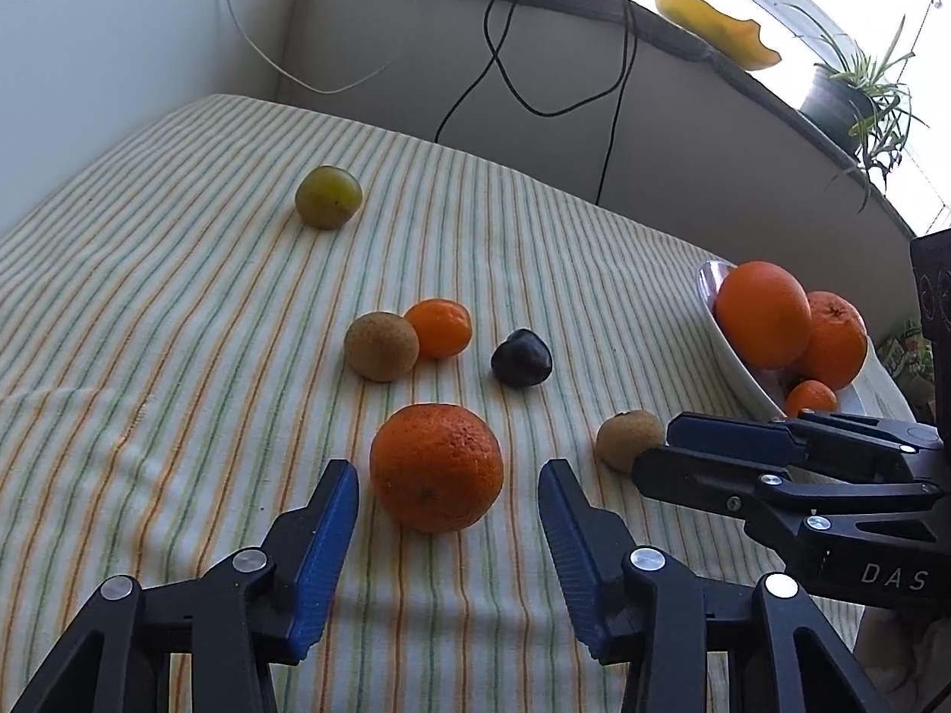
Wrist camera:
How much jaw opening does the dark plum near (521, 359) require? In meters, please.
0.024 m
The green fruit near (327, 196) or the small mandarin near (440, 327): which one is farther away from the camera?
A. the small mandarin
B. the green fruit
B.
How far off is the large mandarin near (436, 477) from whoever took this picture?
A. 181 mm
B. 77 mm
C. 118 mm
C.
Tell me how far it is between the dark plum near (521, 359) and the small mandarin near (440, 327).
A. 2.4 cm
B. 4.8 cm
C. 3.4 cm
C.
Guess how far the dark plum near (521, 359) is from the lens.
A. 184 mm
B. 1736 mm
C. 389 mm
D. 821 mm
A.
